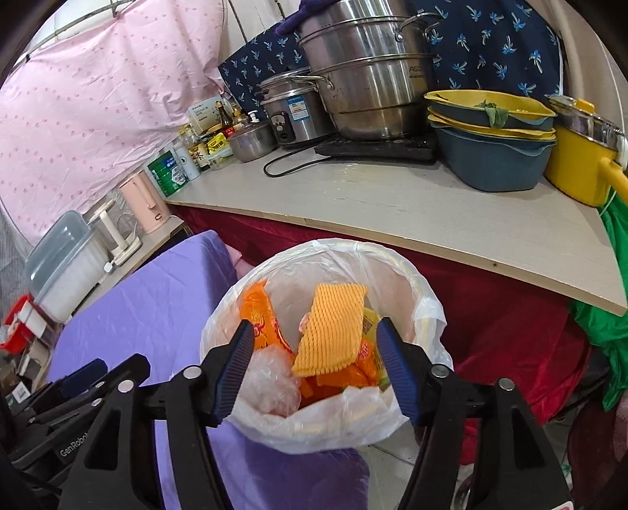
What's the distance from my viewpoint to point [397, 364]? Answer in a sentence.
It's 3.3 inches away.

camera to point [231, 74] distance pls
Answer in a sentence.
I'd estimate 35.9 inches.

what is distance of point [375, 439] to the camera
Answer in a sentence.
That's 6.3 inches.

Estimate the camera's range to point [346, 247]. Tell me briefly.
Looks like 12.6 inches.

Of point [439, 274] and point [494, 249], which sits deeper in the scene? Answer in a sentence.
It's point [439, 274].

Roughly how far is point [252, 195] from point [397, 364] in the actual scene? Answer in a sentence.
They're about 20.3 inches apart.

is point [252, 195] closer than 10 inches to the camera
Write 1 for yes and 0 for no.
0

